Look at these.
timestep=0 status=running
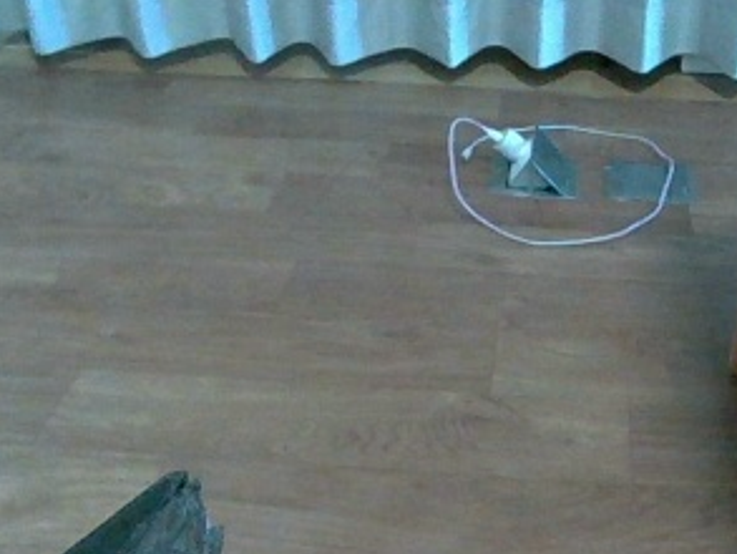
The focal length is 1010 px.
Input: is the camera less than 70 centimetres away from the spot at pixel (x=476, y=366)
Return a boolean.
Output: false
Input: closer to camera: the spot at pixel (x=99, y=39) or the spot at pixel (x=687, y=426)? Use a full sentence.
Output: Of the spot at pixel (x=99, y=39) and the spot at pixel (x=687, y=426), the shallower in depth is the spot at pixel (x=687, y=426).
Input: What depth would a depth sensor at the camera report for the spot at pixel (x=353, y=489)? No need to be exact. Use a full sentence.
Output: The estimated depth of the spot at pixel (x=353, y=489) from the camera is 87 centimetres.
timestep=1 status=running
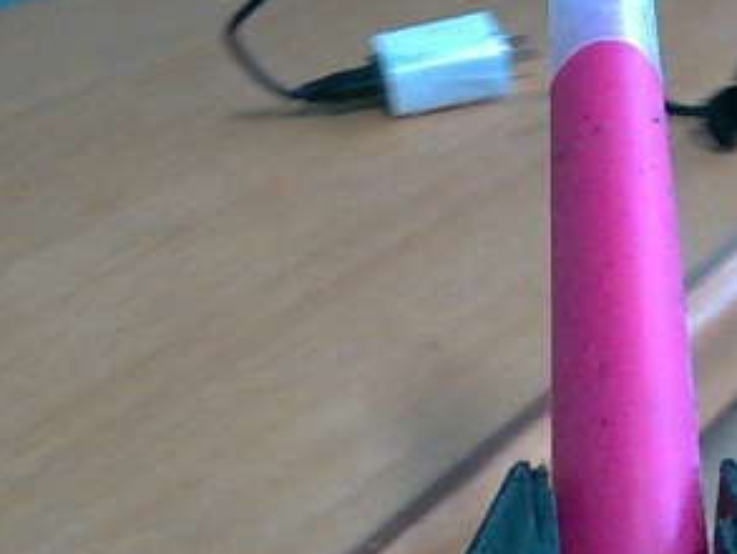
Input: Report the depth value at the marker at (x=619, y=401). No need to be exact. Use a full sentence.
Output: The marker at (x=619, y=401) has a depth from the camera of 10 centimetres.
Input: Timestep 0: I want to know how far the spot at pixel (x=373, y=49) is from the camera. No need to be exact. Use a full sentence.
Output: Looking through the camera, the spot at pixel (x=373, y=49) is about 168 centimetres away.
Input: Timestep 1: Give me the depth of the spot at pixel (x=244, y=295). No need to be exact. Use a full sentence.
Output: Looking through the camera, the spot at pixel (x=244, y=295) is about 32 centimetres away.
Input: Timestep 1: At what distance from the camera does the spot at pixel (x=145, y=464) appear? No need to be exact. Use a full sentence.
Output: The distance between the lens and the spot at pixel (x=145, y=464) is 27 centimetres.
